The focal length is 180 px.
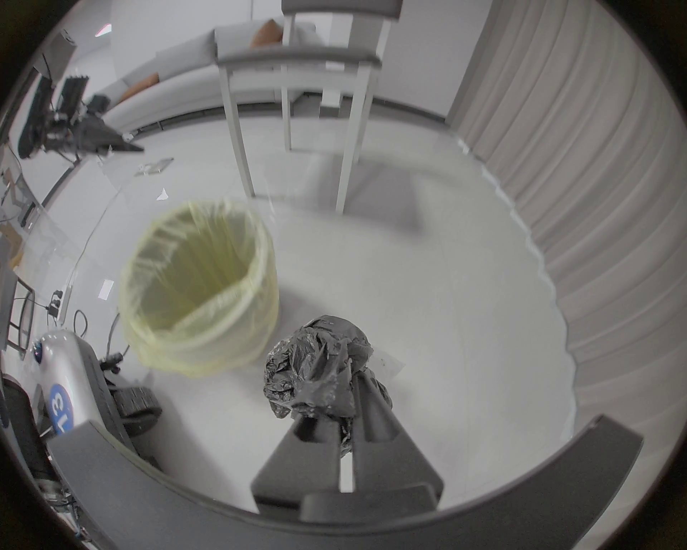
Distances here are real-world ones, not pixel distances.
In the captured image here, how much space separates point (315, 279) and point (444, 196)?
715mm

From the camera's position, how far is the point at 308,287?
467 mm

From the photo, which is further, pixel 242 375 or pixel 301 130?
pixel 301 130

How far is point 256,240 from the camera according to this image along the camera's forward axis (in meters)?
0.23

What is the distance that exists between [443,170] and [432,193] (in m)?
0.33

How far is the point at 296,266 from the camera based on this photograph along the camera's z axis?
1.608ft

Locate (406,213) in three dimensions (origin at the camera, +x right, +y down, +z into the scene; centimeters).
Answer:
(23.9, -22.8, 65.1)

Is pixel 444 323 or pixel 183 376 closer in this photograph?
pixel 183 376

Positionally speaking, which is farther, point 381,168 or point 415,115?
point 415,115

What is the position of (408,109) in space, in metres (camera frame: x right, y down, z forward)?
(0.700, -1.740, 1.486)

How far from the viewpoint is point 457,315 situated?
47.8cm

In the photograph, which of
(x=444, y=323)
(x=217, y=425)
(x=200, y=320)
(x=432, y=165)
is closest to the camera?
(x=200, y=320)

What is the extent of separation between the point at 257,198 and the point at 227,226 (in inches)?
16.38

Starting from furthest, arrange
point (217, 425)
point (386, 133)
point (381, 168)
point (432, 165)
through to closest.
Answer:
point (386, 133) → point (432, 165) → point (381, 168) → point (217, 425)

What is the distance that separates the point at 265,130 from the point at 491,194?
144.1 centimetres

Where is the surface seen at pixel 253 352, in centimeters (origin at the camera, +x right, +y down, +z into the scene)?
(-12.4, 10.7, 23.1)

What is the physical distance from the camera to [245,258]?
0.902 ft

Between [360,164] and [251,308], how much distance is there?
821 millimetres

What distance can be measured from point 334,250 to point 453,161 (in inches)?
45.11

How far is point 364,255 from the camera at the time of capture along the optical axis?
0.53m

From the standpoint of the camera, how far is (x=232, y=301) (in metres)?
0.18

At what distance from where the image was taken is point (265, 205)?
0.58 metres

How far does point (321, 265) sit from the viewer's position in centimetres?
50.0
